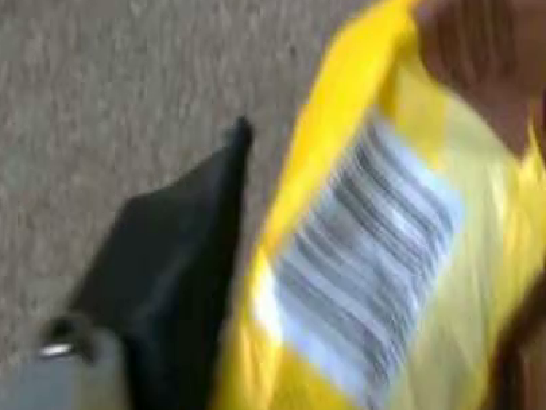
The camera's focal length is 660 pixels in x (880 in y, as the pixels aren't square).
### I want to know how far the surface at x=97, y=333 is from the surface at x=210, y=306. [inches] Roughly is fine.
1 inch

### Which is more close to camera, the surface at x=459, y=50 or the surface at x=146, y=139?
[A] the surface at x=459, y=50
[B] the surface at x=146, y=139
[A] the surface at x=459, y=50

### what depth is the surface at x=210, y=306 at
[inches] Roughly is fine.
4 inches

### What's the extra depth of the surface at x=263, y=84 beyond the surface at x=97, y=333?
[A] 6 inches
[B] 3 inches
[B] 3 inches

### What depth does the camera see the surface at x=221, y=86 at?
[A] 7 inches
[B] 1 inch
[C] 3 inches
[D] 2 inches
[A] 7 inches

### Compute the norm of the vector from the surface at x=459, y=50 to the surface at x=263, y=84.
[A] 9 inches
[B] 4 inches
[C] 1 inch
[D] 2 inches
[D] 2 inches

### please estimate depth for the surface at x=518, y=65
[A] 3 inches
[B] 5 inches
[B] 5 inches

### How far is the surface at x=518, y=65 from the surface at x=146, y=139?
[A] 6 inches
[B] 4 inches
[B] 4 inches

